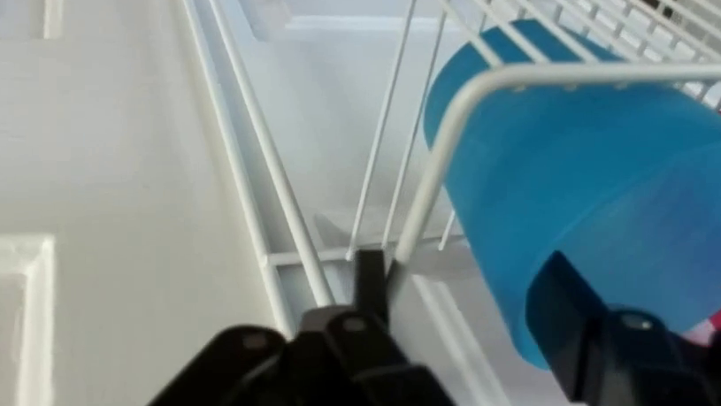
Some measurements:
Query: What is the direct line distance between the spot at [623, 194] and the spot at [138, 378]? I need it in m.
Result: 0.150 m
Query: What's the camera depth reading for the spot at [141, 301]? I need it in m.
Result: 0.223 m
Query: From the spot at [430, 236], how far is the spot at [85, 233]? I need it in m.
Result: 0.140 m
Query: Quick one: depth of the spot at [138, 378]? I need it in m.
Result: 0.200 m
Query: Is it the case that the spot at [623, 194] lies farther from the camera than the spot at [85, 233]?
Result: No
